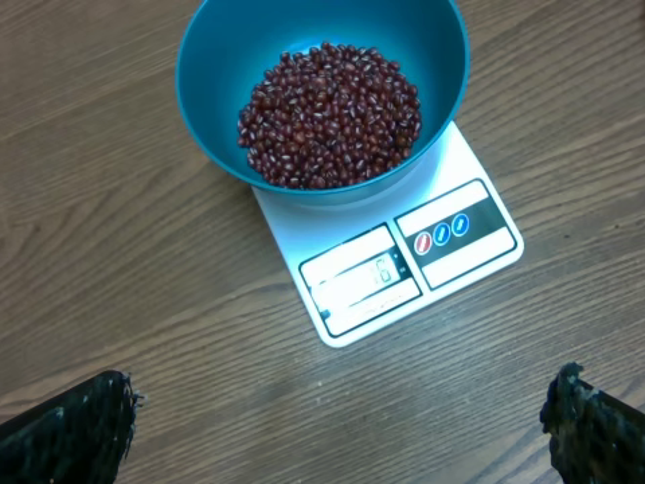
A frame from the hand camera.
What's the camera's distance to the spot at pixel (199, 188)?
From the lens, the spot at pixel (199, 188) is about 35.0 cm away.
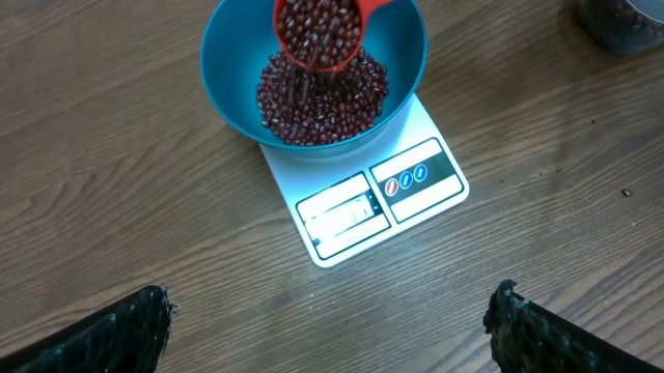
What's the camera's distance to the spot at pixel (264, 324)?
From the lens, the spot at pixel (264, 324) is about 29.2 cm away.
